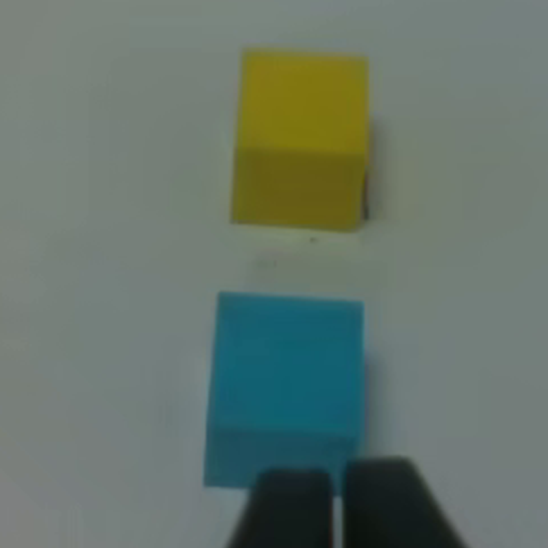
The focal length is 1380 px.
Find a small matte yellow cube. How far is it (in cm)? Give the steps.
Location: (302, 159)
Edge pixels: (296, 225), (310, 55)
Apparent span = sqrt((310 - 296)**2 + (225 - 55)**2) = 171 px
Real span ~ 5.3 cm
Depth = focal length * real span / apparent span = 1380 * 5.3 / 171 = 42.8 cm
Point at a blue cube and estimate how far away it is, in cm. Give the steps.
Location: (286, 388)
Edge pixels: (211, 389), (362, 399)
Apparent span = sqrt((362 - 211)**2 + (399 - 389)**2) = 151 px
Real span ~ 3.9 cm
Depth = focal length * real span / apparent span = 1380 * 3.9 / 151 = 35.6 cm
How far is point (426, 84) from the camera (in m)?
0.476
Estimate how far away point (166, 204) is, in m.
0.437
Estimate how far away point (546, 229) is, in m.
0.442
